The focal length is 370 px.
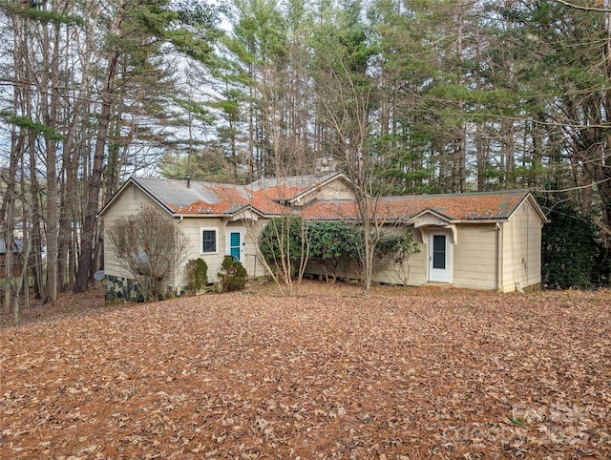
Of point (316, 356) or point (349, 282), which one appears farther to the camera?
point (349, 282)

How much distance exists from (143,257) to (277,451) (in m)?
9.53

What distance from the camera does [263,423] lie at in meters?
3.78

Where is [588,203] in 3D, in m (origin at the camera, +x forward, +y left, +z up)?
(15.26, -11.53, 1.07)

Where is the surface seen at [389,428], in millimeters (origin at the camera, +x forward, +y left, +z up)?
(3549, -791, -1886)

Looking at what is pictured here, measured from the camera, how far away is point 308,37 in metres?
19.8

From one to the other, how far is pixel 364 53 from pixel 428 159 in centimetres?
651

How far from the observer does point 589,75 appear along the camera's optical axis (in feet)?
30.4

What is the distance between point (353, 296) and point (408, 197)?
596 cm

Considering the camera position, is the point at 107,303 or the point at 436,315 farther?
the point at 107,303

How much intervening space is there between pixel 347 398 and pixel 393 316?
12.4 ft

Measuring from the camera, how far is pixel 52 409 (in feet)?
14.0

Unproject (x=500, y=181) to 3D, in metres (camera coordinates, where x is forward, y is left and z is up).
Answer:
(18.28, -9.53, 2.35)

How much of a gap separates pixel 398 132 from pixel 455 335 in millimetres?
16434

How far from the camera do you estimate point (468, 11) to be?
12.5 meters

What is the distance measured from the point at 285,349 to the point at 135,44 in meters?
10.6

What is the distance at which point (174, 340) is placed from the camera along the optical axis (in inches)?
254

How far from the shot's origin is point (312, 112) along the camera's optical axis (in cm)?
1473

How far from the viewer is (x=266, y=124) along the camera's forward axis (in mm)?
10820

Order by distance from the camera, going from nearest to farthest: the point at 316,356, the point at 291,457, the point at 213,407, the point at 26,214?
the point at 291,457
the point at 213,407
the point at 316,356
the point at 26,214

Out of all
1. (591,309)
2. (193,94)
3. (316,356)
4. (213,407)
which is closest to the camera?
(213,407)

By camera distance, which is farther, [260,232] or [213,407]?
[260,232]

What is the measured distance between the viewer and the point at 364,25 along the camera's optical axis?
21250 mm
